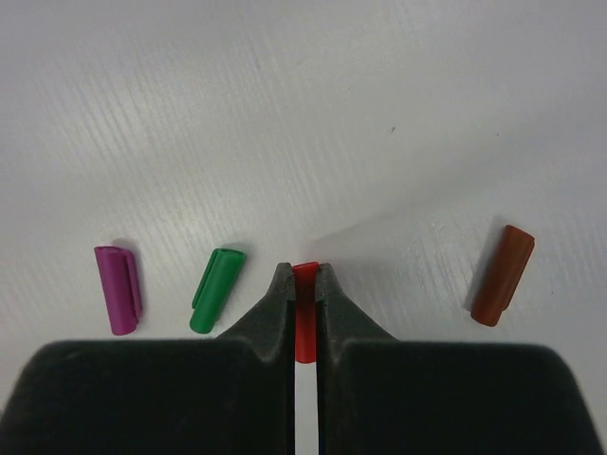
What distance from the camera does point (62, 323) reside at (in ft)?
0.600

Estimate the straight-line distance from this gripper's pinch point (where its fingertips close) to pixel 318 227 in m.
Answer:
0.021

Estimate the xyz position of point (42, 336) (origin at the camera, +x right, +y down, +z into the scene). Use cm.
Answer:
(-13.5, 5.3, 18.6)

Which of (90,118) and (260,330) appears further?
(90,118)

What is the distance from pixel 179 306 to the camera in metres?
0.174

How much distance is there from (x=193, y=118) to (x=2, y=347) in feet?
0.511

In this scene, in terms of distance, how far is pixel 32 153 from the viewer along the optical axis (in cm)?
16.7

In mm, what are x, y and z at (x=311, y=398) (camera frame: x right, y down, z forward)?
(1, 79, 177)

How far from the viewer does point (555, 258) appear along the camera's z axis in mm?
152

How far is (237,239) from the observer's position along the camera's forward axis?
0.542 ft

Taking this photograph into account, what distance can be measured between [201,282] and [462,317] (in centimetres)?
11.6

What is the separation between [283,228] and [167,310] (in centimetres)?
6.9

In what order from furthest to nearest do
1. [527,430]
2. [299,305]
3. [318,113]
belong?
1. [318,113]
2. [299,305]
3. [527,430]

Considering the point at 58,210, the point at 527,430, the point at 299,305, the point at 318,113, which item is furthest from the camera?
the point at 58,210

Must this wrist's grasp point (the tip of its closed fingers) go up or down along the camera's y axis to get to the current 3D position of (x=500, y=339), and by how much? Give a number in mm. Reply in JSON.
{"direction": "down", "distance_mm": 31}

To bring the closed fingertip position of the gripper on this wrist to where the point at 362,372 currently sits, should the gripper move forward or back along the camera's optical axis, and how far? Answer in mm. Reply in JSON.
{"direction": "back", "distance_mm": 116}

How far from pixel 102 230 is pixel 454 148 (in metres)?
0.159

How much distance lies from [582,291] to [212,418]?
173 millimetres

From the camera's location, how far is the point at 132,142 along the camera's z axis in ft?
0.530

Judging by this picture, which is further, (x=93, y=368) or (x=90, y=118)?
(x=90, y=118)

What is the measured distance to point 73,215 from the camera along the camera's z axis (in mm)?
171

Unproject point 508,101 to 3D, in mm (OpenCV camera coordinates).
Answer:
(77, -51, 143)

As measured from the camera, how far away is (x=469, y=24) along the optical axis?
0.455ft

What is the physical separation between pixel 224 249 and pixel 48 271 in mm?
91

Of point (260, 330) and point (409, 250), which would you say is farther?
point (409, 250)

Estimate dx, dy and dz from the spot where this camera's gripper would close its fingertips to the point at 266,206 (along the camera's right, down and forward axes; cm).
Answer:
(-1.7, -2.7, 1.1)

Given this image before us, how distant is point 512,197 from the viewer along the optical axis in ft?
0.490
